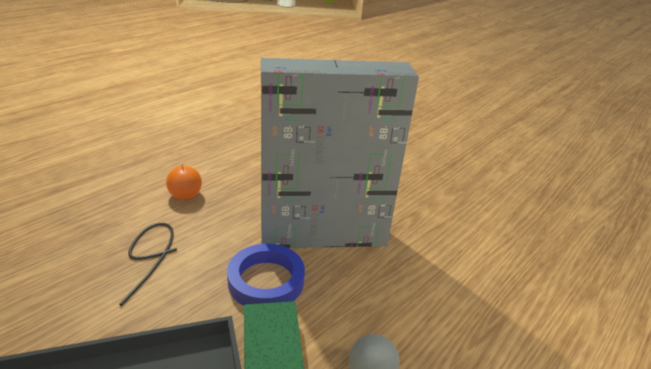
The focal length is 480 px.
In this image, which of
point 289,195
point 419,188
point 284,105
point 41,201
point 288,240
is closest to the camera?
point 284,105

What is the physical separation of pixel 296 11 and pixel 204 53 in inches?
22.73

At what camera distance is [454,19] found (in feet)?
6.600

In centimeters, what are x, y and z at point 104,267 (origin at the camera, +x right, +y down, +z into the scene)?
(-31.5, 11.8, 68.6)

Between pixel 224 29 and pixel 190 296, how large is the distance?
4.052ft

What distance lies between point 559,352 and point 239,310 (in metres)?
0.418

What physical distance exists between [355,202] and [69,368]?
0.416m

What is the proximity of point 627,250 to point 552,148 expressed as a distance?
1.137 ft

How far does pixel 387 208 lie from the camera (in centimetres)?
72.5

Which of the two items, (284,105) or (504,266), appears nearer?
(284,105)

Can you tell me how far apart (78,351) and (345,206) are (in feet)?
1.269

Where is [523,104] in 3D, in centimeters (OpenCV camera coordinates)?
(53.8, -21.7, 130.1)

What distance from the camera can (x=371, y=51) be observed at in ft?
5.197

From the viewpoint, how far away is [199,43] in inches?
59.98

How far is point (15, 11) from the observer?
1.667 metres

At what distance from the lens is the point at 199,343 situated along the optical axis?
1.926ft

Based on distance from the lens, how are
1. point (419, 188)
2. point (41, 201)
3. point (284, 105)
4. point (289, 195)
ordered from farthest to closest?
point (419, 188) > point (41, 201) > point (289, 195) > point (284, 105)

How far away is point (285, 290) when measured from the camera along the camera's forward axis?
640mm

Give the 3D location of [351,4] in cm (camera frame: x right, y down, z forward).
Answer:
(11.4, -77.2, 205.8)

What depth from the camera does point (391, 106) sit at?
0.629 m

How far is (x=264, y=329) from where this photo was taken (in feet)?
1.891

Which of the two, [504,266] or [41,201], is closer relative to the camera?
[504,266]

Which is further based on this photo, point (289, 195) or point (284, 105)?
point (289, 195)
